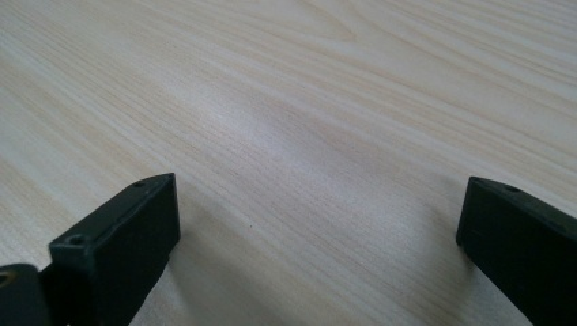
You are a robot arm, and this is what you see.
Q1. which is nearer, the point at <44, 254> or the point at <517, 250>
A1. Going with the point at <517, 250>.

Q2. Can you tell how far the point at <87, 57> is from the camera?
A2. About 13.6 cm from the camera.

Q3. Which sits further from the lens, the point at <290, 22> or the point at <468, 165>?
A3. the point at <290, 22>

